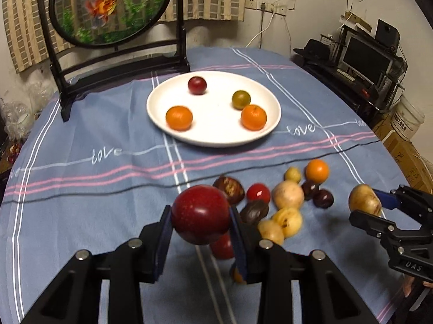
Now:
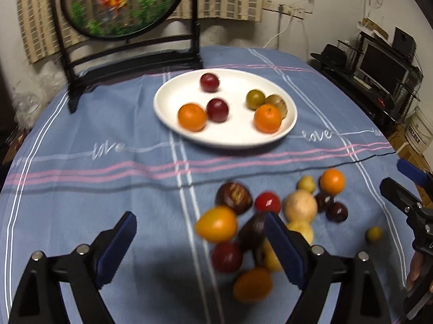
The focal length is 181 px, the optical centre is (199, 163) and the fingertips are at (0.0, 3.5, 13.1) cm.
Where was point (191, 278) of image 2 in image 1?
[196, 268]
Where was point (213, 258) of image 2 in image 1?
[214, 247]
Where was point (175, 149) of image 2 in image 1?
[170, 151]
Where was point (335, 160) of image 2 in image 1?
[320, 152]
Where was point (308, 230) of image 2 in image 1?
[297, 215]
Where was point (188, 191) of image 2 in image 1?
[185, 187]
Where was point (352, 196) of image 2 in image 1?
[336, 183]
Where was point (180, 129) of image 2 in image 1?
[171, 131]
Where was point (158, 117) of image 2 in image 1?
[152, 121]
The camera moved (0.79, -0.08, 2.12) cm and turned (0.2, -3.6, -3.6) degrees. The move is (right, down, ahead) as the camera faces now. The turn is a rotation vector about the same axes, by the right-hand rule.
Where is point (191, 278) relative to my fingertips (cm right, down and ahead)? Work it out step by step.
In image 1: (196, 268)
Lens distortion: too large to triangulate
Depth by eye ~ 15.3 cm
Right of the camera ~ -0.7 cm
Down from the camera ~ 11.5 cm
From the fingertips = (right, down, depth) - fingertips = (-0.7, 11.5, 15.3) - (0.0, 3.5, 13.1) = (-0.7, 8.0, 2.2) cm
Would closing now pinch that exact spot? no
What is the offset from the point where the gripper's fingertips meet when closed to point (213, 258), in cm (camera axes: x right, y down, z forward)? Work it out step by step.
In image 1: (214, 247)
Lens distortion: too large to triangulate
Depth by eye ~ 15.3 cm
Right of the camera ~ 1.4 cm
Down from the camera ~ 9.0 cm
From the fingertips = (right, down, depth) - fingertips = (1.4, 9.0, 15.3) - (0.0, 3.5, 13.1) = (1.4, 5.5, 2.2) cm
Would closing now pinch that exact spot? no
